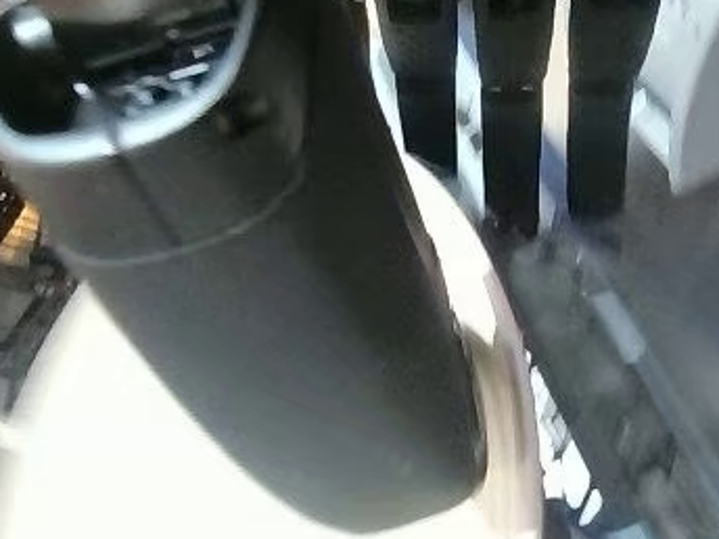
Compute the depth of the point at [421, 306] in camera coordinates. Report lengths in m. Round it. The depth is 0.07 m.
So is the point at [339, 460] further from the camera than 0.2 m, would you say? No
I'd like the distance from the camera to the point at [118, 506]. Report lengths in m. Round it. The camera is 0.19 m from the point at [118, 506].
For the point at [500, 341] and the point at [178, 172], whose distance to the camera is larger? Probably the point at [500, 341].
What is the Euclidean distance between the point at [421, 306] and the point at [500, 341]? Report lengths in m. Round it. Estimated: 0.03 m.
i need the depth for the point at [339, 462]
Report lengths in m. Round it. I'd say 0.08 m.
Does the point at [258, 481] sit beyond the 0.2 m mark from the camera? No
